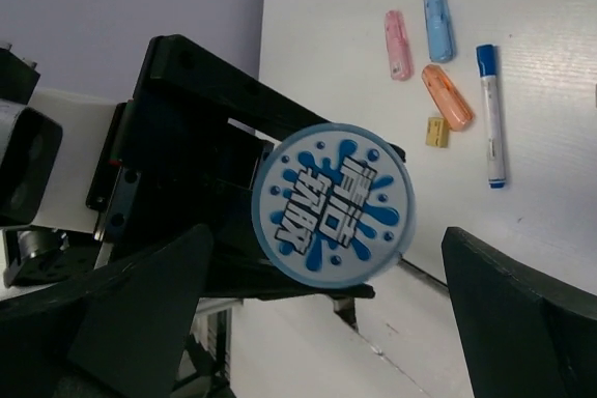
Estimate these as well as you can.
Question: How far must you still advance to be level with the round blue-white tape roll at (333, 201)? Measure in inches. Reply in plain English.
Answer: The approach-axis offset between the TCP and the round blue-white tape roll at (333, 201) is 0.5 in.

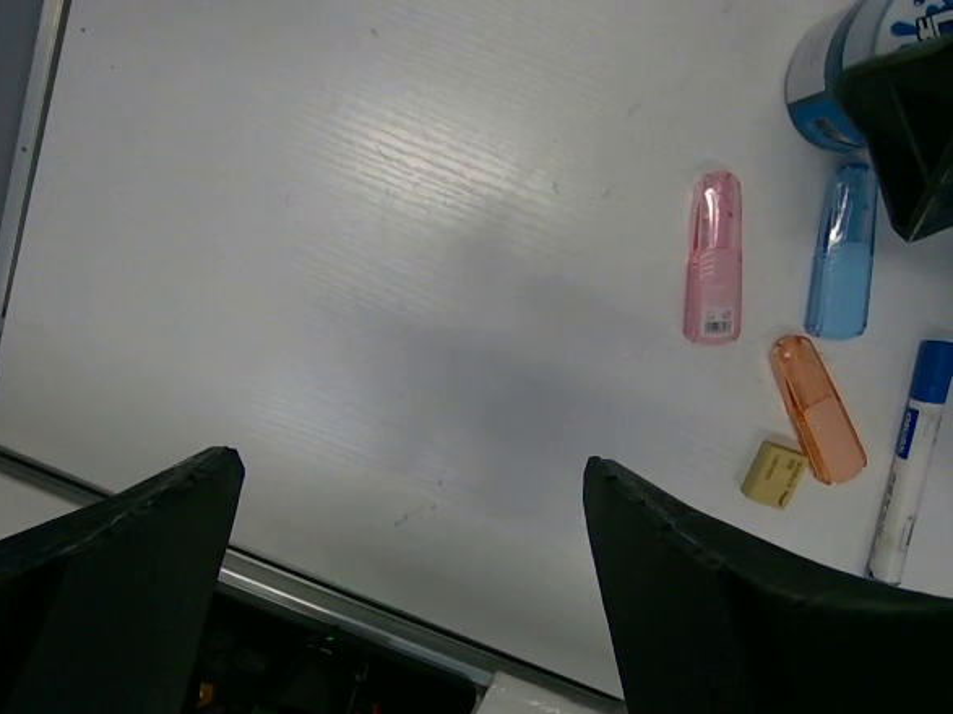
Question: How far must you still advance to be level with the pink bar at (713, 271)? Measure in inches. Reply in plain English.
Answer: The approach-axis offset between the TCP and the pink bar at (713, 271) is 6.6 in.

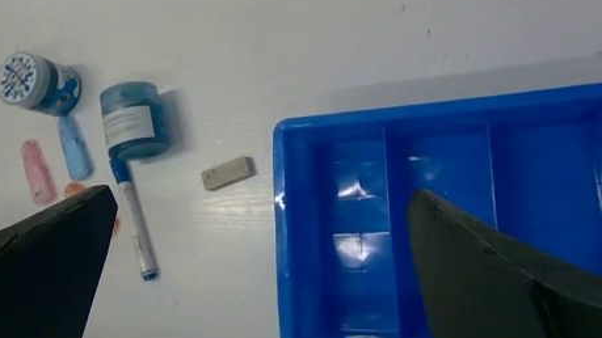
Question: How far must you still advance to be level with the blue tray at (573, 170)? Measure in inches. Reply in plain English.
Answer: The approach-axis offset between the TCP and the blue tray at (573, 170) is 6.8 in.

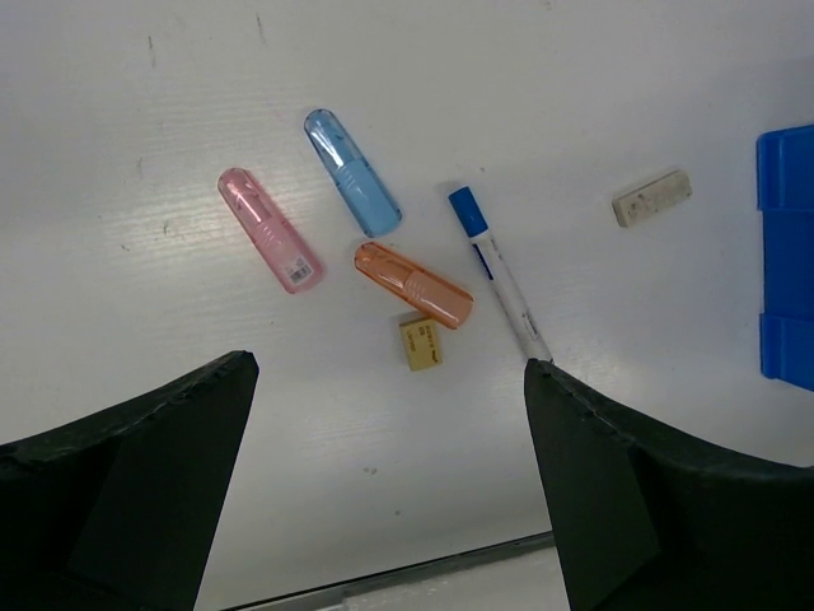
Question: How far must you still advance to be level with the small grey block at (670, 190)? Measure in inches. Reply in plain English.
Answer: The approach-axis offset between the TCP and the small grey block at (670, 190) is 8.1 in.

